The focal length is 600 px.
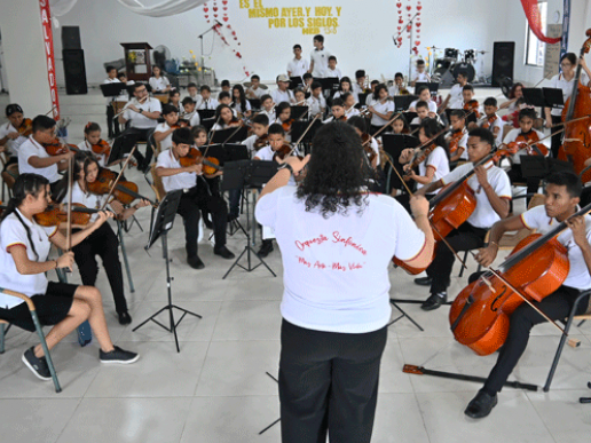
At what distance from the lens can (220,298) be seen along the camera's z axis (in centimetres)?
392

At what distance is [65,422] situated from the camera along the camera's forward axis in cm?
269

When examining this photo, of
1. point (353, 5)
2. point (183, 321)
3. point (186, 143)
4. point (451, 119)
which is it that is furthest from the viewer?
point (353, 5)

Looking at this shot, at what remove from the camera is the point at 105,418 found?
2713 millimetres

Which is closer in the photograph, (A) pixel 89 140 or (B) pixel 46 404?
(B) pixel 46 404

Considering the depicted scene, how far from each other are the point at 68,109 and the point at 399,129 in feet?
27.0

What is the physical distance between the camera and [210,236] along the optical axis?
5.03 metres

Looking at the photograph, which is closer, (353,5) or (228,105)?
(228,105)

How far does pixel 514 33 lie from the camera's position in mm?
12996

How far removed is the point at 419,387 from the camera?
9.33 feet

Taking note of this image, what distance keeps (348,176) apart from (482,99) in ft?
35.6

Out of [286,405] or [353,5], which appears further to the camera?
[353,5]

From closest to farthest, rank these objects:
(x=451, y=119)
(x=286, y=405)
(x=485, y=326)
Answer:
(x=286, y=405), (x=485, y=326), (x=451, y=119)

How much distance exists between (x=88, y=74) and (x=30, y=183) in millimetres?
12043

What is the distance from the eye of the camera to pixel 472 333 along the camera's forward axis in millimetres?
2603

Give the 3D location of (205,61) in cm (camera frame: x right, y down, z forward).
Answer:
(-201, -360, 1361)

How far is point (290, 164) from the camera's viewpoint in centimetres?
208

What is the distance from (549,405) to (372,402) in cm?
122

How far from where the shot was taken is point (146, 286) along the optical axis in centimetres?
413

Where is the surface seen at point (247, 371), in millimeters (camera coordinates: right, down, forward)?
(-238, 756, 3041)

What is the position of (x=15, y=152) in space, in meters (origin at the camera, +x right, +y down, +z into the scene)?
(-2.62, -0.64, 5.77)

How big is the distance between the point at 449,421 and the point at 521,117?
3056 mm

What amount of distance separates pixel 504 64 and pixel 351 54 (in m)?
3.34
